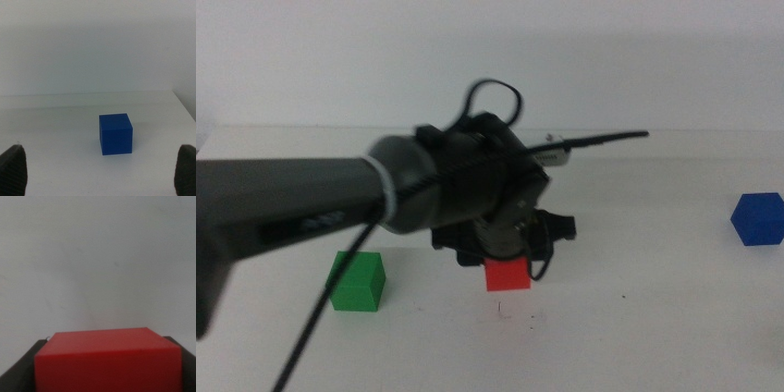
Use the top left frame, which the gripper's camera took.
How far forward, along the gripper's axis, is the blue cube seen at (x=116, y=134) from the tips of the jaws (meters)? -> 0.250
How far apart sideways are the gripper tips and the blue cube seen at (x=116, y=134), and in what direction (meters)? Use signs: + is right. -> 0.038
